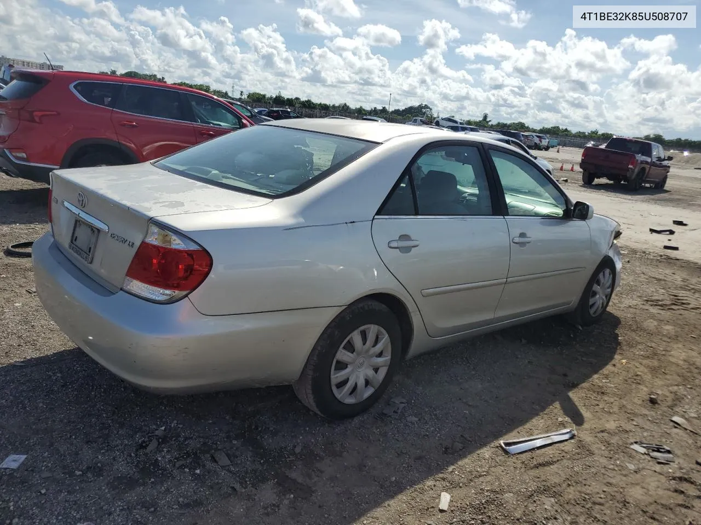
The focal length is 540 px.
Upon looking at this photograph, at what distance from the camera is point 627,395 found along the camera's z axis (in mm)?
3861

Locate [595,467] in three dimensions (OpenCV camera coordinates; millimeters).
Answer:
(1356, 1137, 2973)

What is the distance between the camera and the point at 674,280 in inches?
274

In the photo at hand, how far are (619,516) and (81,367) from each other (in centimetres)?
313

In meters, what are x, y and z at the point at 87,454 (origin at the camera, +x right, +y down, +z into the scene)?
(-1.26, 0.93, 2.58)

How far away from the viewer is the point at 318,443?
9.58ft

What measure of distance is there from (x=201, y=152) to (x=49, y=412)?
1.84m

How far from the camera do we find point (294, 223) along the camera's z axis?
262 cm

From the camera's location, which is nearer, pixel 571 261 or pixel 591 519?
pixel 591 519

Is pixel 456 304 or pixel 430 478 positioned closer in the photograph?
pixel 430 478

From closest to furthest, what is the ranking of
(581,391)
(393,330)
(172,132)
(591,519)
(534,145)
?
(591,519) < (393,330) < (581,391) < (172,132) < (534,145)

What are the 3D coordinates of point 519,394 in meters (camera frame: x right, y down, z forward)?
(1.17, 0.92, 3.72)

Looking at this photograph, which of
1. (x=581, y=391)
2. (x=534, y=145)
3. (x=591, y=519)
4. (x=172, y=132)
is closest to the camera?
(x=591, y=519)

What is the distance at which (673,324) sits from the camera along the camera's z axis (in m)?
5.38

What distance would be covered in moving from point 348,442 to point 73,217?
1.93 meters

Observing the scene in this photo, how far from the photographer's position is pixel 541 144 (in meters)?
53.2

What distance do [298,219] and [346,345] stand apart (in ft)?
2.57

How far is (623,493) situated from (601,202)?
1369cm

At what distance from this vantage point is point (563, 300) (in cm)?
452

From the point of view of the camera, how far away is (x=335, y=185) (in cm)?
287

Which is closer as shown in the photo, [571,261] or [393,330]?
[393,330]

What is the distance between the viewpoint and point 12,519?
215 cm

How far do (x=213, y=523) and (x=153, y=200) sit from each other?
1.50 meters
